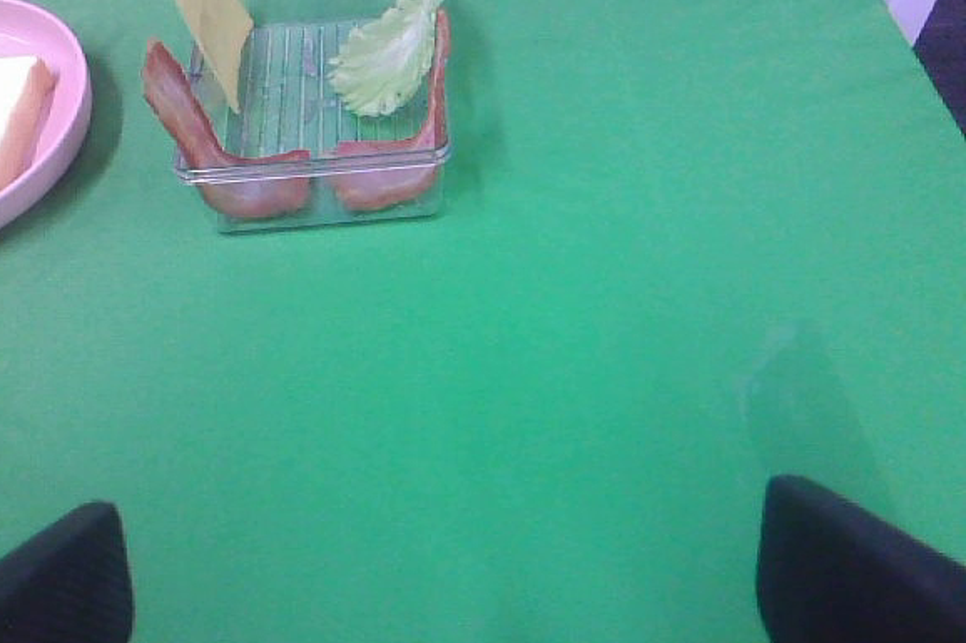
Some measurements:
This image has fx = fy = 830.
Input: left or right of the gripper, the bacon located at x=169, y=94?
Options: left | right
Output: left
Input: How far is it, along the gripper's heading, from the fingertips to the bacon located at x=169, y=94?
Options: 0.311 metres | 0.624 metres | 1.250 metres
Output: 0.311 metres
